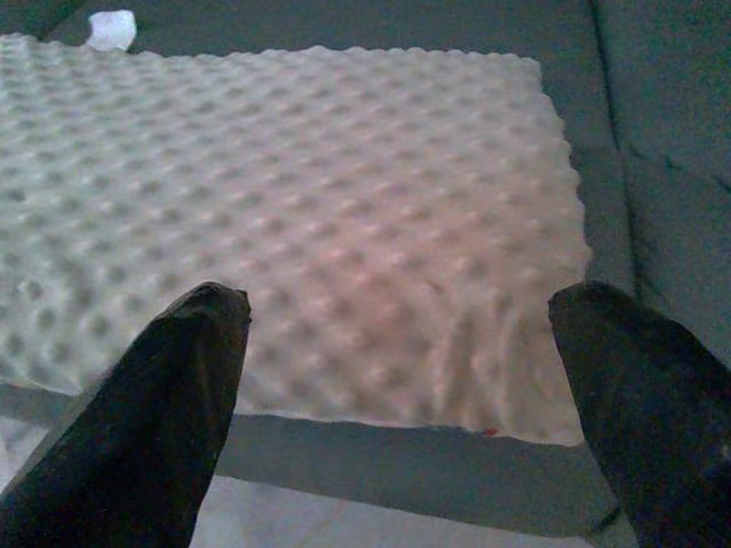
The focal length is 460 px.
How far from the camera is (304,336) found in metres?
0.204

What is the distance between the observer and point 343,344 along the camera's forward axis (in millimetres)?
201

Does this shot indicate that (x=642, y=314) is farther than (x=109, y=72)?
No

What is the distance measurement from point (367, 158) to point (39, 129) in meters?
0.199

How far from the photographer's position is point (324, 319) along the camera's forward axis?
20.5cm

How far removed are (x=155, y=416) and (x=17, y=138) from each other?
0.293 m

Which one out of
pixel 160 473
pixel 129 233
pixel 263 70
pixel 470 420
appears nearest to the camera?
pixel 160 473

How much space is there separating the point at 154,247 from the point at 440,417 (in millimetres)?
157

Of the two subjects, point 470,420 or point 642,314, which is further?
point 470,420

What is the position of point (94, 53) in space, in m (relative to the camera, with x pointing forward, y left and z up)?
(0.337, 0.197, 0.156)

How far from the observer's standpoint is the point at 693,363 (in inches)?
2.60

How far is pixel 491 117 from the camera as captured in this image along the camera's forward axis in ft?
0.892

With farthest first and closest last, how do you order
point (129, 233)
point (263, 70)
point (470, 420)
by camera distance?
point (263, 70), point (129, 233), point (470, 420)

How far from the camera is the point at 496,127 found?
266 millimetres

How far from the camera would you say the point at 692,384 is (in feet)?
0.207

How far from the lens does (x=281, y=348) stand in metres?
0.203

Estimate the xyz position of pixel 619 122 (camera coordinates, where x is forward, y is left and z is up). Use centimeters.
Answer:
(36.6, -19.8, 11.5)

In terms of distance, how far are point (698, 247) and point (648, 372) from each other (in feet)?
0.921

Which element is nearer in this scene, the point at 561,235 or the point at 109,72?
the point at 561,235

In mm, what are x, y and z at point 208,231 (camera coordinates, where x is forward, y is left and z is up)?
(233, 79, 19)

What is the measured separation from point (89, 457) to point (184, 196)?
0.688 ft

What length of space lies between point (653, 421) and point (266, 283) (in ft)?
0.562

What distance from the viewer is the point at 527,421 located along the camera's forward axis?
0.625ft
